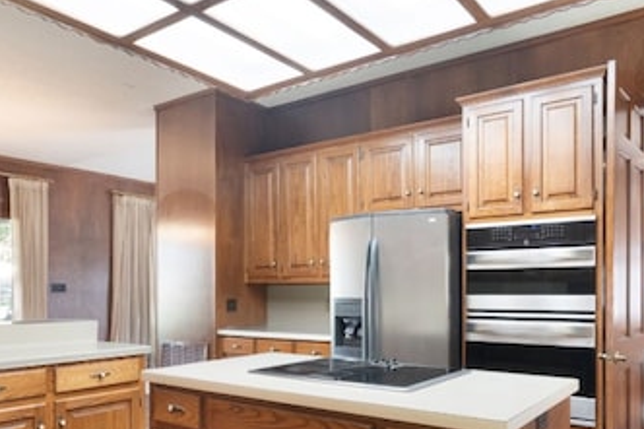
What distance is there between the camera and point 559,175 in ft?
9.61

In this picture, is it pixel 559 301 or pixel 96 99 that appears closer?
pixel 559 301

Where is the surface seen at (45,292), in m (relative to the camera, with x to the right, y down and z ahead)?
(-3.19, 0.93, 6.63)

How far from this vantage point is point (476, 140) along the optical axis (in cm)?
330

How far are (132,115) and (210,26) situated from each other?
9.15 ft

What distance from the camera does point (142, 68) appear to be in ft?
13.6

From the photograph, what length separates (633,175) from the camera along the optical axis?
3116mm

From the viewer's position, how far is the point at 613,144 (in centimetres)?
279

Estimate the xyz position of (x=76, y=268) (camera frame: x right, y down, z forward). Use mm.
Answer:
(-3012, 705, 7066)

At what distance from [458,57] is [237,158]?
6.47 feet

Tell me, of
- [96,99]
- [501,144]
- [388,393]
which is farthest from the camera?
[96,99]

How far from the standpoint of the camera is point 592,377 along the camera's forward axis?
8.80 feet

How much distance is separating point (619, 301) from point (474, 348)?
812 millimetres

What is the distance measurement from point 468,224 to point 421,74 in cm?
146

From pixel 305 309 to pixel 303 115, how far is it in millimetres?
1673

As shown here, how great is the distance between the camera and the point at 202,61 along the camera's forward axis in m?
3.08

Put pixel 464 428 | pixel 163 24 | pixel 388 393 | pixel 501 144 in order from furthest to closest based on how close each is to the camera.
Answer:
pixel 501 144, pixel 163 24, pixel 388 393, pixel 464 428

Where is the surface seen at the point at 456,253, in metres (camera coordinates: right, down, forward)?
(0.80, 0.24, 3.27)

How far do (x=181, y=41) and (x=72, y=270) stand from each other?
5.04m

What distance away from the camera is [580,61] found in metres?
3.51

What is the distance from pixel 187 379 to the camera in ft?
6.61

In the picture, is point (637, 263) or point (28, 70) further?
point (28, 70)
